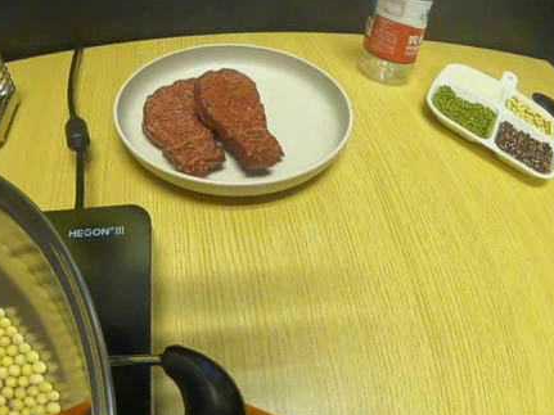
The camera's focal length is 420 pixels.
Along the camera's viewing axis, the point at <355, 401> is 22.9 centimetres out.
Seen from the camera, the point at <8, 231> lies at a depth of 14.6 centimetres.
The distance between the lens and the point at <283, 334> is 25.4 centimetres.
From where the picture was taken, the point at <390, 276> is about 28.9 centimetres away.
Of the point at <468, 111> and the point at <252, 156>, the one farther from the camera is the point at <468, 111>.
